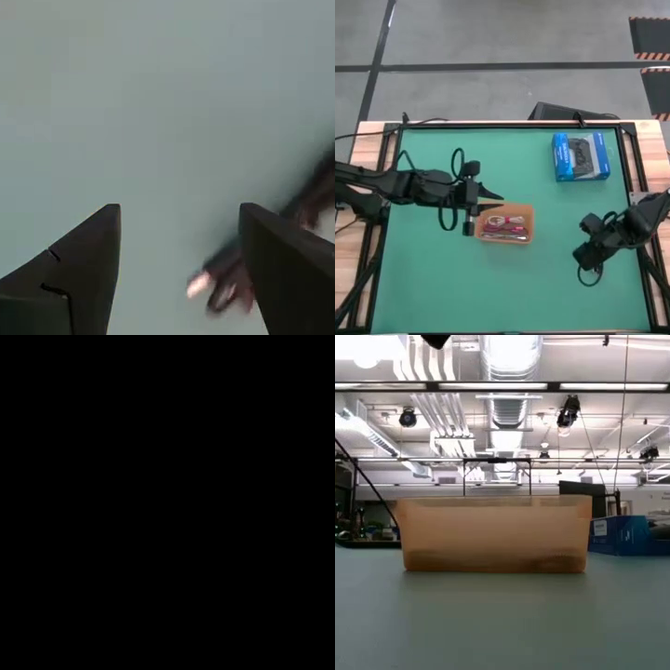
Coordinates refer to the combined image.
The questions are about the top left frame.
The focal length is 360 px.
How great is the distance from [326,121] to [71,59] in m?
0.14

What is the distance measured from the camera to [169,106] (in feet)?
0.64

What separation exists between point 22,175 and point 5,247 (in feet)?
0.20

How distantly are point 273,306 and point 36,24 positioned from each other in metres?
0.20

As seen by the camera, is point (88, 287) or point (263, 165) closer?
point (88, 287)

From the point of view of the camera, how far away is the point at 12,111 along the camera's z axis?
0.23 m

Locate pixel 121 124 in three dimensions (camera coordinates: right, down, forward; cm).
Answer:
(-2.7, -2.5, 20.7)

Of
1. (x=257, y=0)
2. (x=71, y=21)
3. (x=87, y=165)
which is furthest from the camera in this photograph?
(x=87, y=165)

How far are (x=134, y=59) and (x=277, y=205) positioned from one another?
0.11m

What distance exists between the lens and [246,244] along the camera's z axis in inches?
3.99

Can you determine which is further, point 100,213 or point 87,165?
point 87,165

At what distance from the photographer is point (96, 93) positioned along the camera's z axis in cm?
20.7

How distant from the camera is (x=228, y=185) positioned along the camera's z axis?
0.20m

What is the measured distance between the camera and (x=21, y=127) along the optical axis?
9.01 inches

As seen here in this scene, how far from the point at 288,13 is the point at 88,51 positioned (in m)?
0.11

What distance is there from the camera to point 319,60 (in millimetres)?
168

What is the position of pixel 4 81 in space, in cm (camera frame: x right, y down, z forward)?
(-10.6, -5.6, 22.4)

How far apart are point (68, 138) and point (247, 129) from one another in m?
0.11

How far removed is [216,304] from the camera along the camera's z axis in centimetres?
21.5

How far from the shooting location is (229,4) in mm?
173

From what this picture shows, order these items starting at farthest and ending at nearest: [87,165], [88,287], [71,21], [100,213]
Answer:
[87,165]
[71,21]
[100,213]
[88,287]

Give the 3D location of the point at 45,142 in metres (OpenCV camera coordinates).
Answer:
(-0.079, -0.016, 0.226)

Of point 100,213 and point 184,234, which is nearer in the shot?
point 100,213
